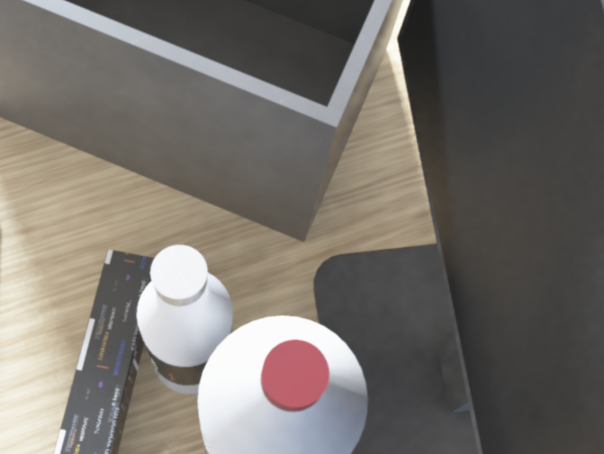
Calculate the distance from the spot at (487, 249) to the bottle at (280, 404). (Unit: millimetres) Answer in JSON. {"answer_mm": 199}
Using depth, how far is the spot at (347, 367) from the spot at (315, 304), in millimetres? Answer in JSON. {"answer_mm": 267}
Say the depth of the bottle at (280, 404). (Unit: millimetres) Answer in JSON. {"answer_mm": 394}
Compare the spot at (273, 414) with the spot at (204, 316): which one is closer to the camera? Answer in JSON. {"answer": "spot at (273, 414)"}
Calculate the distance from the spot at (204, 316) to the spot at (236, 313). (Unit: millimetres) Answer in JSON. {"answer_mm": 181}
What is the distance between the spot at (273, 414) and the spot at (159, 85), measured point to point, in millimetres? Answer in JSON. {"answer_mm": 254}
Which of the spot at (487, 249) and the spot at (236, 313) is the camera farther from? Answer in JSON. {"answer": "spot at (236, 313)"}
